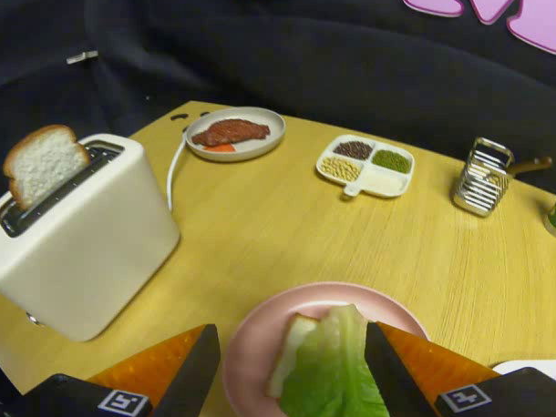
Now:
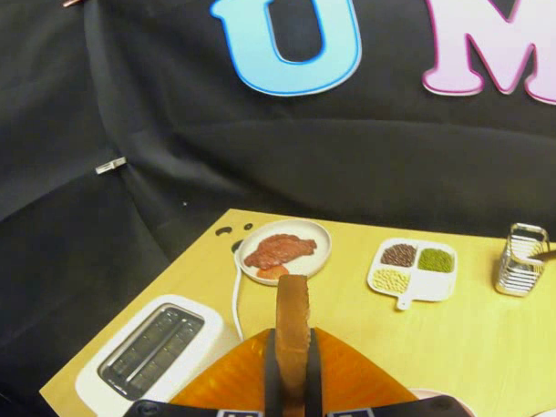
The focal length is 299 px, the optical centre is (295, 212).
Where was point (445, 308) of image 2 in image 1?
[395, 207]
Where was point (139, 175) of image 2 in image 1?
[107, 68]
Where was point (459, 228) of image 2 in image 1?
[421, 145]
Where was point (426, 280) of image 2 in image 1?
[378, 175]
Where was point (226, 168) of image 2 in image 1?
[194, 64]
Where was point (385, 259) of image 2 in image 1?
[338, 150]
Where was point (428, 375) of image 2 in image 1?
[371, 274]
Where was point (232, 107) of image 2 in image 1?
[212, 5]
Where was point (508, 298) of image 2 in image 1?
[465, 214]
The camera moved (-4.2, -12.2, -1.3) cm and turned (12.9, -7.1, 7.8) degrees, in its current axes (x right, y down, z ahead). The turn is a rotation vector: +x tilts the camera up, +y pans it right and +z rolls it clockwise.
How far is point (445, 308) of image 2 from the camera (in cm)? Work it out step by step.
Match in image 1: (395, 207)
Lens distortion: too large to triangulate
Depth by eye: about 43.9 cm
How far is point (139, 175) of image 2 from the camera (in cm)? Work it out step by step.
Match in image 1: (107, 68)
Lens distortion: too large to triangulate
Depth by eye: about 95.1 cm
